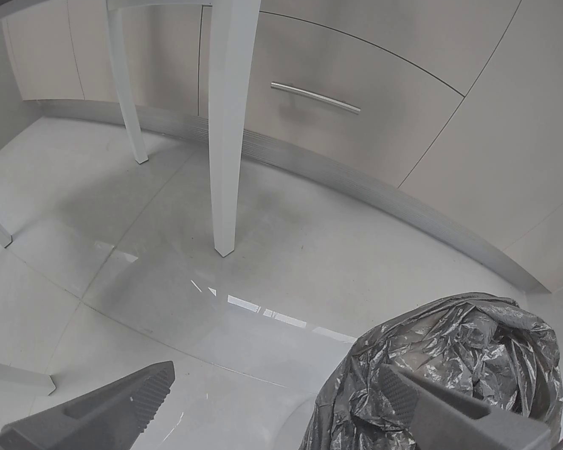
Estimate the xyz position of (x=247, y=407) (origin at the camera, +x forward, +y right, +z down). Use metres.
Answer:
(0.233, -0.044, 0.245)

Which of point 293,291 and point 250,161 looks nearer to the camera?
point 293,291

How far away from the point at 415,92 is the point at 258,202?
36.0cm

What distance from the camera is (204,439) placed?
192mm

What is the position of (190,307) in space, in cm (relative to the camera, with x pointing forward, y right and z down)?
(30.4, -14.1, 12.4)

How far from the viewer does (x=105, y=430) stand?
3.5 cm

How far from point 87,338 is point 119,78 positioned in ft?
1.458

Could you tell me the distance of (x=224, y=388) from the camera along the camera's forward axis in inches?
9.56

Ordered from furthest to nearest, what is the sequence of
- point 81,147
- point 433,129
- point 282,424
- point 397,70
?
point 81,147 > point 433,129 > point 397,70 > point 282,424

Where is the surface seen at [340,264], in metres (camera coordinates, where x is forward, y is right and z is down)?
(0.422, 0.116, 0.076)

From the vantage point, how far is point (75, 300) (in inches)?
10.05

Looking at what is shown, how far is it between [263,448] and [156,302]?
266 millimetres

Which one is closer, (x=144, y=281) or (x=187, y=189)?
(x=144, y=281)

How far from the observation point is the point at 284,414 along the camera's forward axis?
236 millimetres

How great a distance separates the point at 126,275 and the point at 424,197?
1.967 ft

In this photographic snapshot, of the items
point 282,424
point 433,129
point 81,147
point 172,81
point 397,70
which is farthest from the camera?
point 81,147

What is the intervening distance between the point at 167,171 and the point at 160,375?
0.492 m

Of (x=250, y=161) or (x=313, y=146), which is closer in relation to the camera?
(x=313, y=146)

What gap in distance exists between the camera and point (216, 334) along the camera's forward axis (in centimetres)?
28.8

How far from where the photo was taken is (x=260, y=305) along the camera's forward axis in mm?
333

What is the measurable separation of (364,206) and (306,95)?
319mm

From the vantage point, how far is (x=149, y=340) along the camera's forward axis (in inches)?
10.11

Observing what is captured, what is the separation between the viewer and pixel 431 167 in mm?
386
